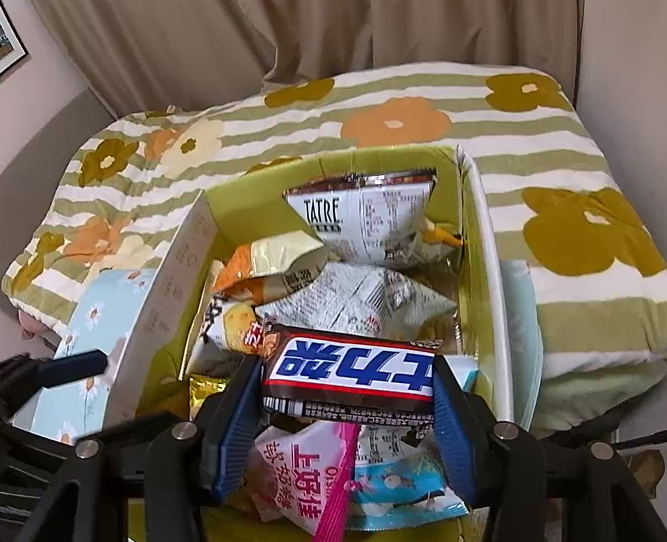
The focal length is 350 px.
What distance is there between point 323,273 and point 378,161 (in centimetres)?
12.1

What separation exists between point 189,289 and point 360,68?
1.289m

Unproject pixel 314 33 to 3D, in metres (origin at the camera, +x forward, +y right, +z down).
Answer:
(1.068, -0.079, -0.892)

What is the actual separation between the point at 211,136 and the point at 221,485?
1.229m

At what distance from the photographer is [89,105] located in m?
1.286

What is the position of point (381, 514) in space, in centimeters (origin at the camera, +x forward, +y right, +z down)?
(17.7, 2.9, 15.4)

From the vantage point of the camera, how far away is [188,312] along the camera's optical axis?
11.49 inches

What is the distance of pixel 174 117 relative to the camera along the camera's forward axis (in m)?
1.407

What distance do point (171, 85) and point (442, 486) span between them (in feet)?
6.129

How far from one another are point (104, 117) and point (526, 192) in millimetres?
1884

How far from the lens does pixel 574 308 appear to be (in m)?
0.386

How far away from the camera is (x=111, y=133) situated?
126.7cm

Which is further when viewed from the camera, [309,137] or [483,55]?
[483,55]

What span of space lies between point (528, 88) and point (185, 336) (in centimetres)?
104.0

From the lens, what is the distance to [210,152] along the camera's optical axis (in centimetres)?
105.6

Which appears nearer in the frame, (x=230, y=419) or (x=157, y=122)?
(x=230, y=419)

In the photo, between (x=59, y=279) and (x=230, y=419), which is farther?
(x=59, y=279)

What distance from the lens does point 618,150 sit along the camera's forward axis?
2.257 ft

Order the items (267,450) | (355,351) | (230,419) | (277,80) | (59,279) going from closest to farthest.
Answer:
(230,419) → (355,351) → (267,450) → (59,279) → (277,80)

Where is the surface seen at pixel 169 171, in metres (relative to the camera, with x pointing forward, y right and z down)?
(1.076, -0.576, -0.351)

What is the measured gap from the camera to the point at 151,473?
0.194 ft

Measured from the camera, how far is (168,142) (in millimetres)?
1243

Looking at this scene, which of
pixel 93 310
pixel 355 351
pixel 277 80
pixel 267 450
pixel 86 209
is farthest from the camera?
pixel 277 80
